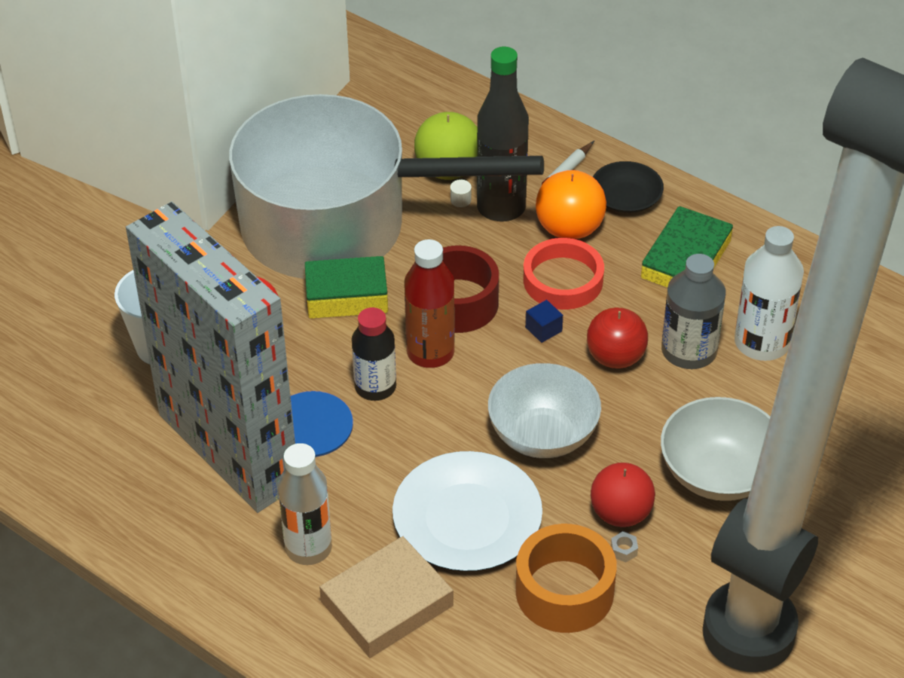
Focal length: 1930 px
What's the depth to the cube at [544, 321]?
7.1 ft

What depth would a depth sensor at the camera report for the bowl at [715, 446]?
6.8 ft

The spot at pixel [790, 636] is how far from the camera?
6.2 ft

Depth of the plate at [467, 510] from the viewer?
6.6 ft

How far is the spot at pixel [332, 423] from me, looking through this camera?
6.9 ft

